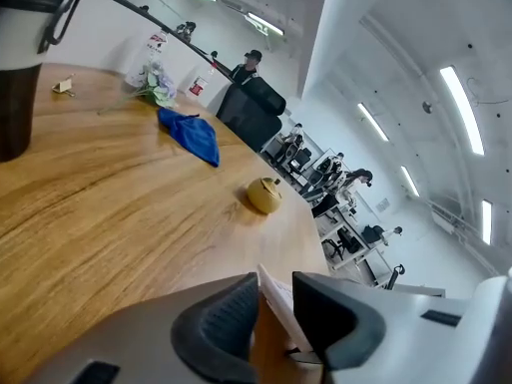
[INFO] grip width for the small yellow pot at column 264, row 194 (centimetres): 8.4
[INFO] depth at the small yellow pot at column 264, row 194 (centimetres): 36.1
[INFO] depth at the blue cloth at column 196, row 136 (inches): 14.4
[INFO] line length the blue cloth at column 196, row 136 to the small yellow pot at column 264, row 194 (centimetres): 25.1
